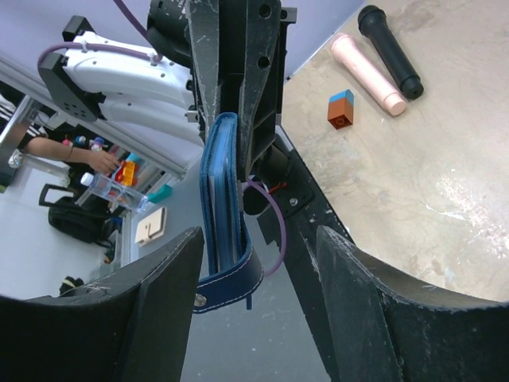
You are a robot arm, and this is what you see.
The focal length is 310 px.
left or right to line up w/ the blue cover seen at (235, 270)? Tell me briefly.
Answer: Horizontally, the blue cover seen at (235, 270) is offset from the gripper to the left.
